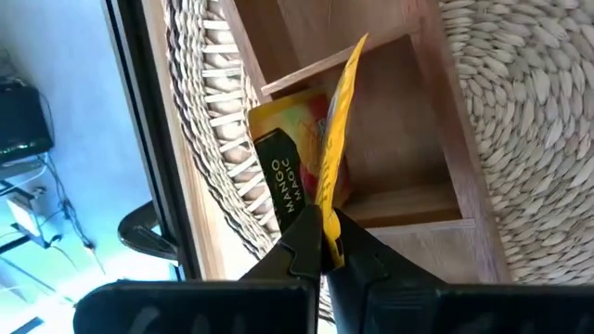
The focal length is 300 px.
Between the surface at (368, 91) and the surface at (122, 273), the more distant from the lens is the surface at (122, 273).
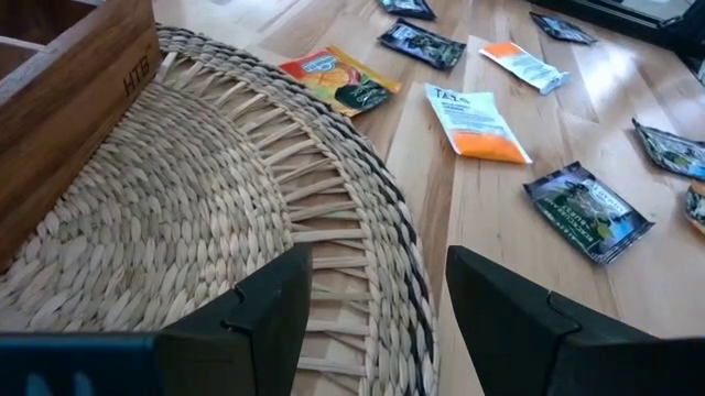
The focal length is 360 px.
Between the surface at (63, 186) and the surface at (579, 120), the more distant from the lens is the surface at (579, 120).
